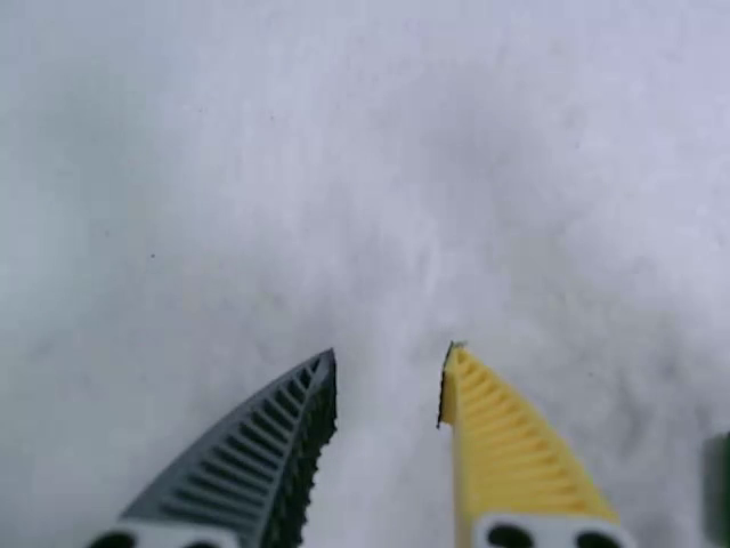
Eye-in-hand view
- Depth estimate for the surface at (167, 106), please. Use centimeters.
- 17.8 cm.
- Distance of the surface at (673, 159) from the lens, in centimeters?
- 16.5 cm.
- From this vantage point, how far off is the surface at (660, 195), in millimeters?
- 164 mm.
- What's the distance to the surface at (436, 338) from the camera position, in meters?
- 0.163 m.
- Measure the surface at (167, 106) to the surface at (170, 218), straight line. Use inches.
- 1.5 in.
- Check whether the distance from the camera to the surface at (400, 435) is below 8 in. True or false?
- True.
